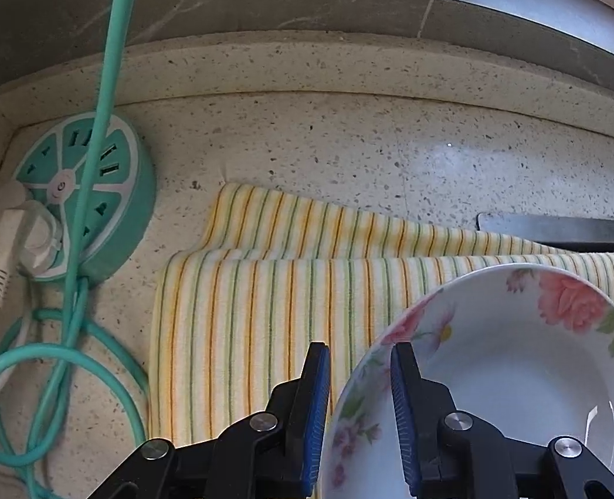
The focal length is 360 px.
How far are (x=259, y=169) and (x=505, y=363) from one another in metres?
0.18

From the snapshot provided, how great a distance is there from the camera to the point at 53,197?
181 millimetres

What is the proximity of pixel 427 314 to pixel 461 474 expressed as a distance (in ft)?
0.25

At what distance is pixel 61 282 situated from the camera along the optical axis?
173 mm

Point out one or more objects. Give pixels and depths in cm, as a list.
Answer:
- striped cloth (262, 316): 15.9 cm
- round teal power strip (86, 204): 14.2 cm

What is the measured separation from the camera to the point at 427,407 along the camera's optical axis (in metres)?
0.08

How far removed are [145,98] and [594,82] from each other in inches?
14.27

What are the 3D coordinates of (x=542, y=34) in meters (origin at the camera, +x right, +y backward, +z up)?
(0.159, -0.181, 0.156)

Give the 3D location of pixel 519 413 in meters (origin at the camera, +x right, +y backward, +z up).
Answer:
(0.099, -0.137, -0.079)

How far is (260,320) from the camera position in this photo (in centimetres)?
15.8

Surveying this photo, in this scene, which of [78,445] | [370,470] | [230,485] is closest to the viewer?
[230,485]

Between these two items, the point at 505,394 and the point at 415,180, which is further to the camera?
the point at 415,180

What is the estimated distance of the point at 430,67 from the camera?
0.21m

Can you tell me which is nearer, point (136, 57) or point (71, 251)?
point (71, 251)

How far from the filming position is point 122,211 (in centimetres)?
18.1

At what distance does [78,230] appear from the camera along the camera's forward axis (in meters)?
0.15

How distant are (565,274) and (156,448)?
168mm

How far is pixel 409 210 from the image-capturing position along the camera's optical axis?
0.21m
